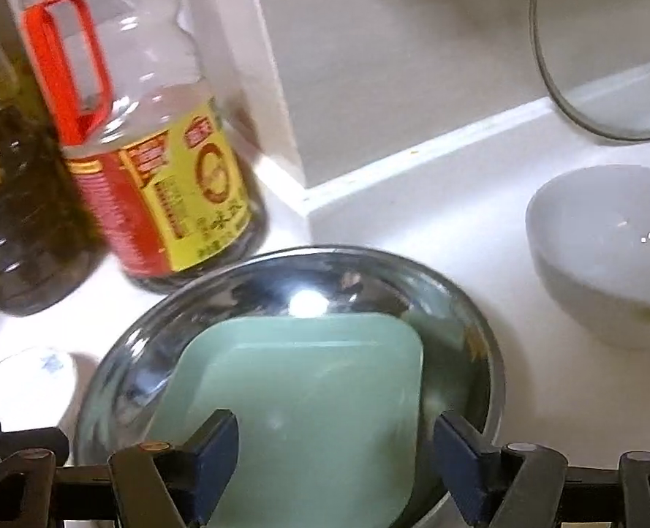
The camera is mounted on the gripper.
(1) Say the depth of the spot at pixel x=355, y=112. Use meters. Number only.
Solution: 0.335
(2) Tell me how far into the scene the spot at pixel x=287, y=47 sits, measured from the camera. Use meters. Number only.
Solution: 0.297
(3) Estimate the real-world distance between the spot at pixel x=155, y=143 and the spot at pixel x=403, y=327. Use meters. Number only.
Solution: 0.185
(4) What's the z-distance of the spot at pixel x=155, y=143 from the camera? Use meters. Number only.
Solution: 0.323
